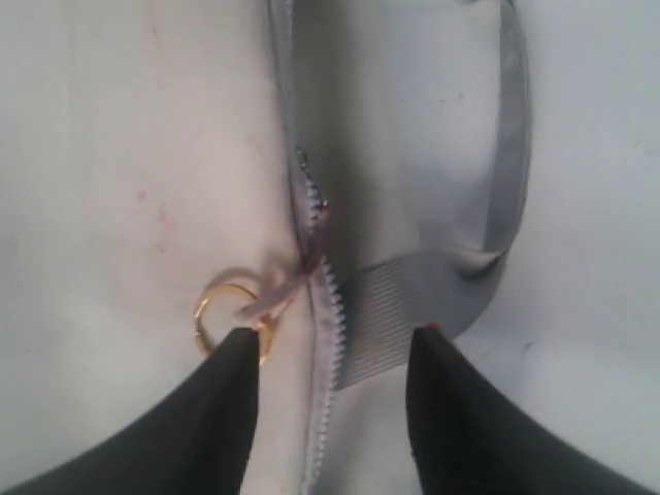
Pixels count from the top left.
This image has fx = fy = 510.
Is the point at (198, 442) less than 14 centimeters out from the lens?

yes

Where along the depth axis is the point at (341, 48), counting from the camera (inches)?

about 10.1 inches

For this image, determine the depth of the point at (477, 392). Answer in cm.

about 8.8 centimeters

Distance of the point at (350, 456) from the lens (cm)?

about 21.9 centimeters

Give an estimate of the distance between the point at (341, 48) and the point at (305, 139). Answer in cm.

about 5.0 centimeters

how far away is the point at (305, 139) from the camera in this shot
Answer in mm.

about 252 millimeters

